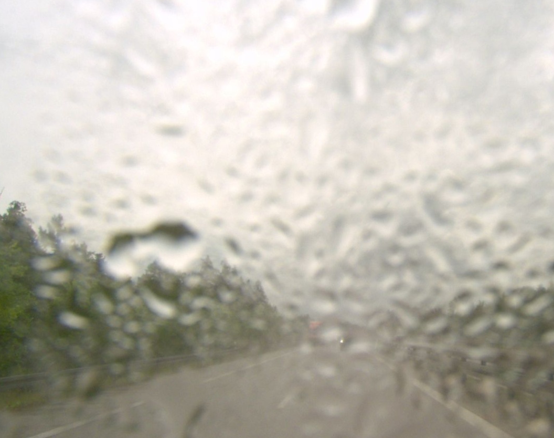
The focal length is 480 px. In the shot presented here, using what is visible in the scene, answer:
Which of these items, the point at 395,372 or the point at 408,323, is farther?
the point at 395,372

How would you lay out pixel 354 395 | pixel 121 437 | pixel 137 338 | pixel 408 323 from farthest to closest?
1. pixel 137 338
2. pixel 354 395
3. pixel 121 437
4. pixel 408 323

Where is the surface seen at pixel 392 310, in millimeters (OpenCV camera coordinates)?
(952, 739, 3775)

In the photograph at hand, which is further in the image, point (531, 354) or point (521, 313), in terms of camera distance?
point (521, 313)

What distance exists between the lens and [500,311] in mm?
53705

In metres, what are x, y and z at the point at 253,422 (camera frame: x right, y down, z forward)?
(-0.47, 3.92, 8.79)

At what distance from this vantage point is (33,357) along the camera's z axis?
1854 cm

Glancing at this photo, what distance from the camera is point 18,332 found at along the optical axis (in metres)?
17.9

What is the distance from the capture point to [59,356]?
20.3 metres

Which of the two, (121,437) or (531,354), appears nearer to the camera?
(121,437)

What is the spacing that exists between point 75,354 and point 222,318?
24000 mm

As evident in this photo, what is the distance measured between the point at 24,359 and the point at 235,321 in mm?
36404

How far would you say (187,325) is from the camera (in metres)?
30.4

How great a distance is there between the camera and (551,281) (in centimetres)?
3955

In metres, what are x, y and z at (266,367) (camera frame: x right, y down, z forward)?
(-0.53, 7.69, 24.04)

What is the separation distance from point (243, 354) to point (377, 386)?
1064 inches

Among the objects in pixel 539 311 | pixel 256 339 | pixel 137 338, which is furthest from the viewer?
pixel 256 339

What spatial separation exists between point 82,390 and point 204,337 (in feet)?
75.7

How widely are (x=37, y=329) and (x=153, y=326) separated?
937 centimetres

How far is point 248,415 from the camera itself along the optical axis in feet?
30.8

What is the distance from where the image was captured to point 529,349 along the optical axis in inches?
1418

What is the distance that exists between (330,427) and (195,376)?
45.2ft

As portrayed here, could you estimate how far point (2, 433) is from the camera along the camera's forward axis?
30.0 feet
